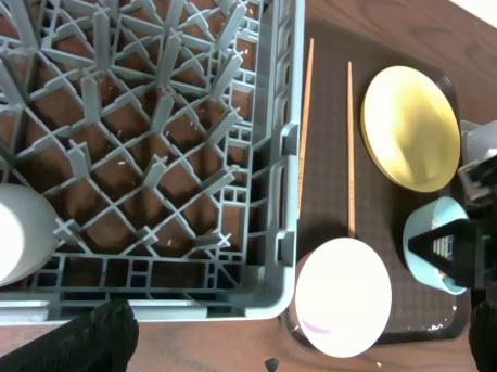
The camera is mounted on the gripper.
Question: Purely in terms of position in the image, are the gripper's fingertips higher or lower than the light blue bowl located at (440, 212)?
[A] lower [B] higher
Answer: A

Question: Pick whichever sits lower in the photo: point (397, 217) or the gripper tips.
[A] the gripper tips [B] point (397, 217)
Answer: A

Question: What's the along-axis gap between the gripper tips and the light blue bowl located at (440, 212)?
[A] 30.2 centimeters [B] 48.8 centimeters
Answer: A

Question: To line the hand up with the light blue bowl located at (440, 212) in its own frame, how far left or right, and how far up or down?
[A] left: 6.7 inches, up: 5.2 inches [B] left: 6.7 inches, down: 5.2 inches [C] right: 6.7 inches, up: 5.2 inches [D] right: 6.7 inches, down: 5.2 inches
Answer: D

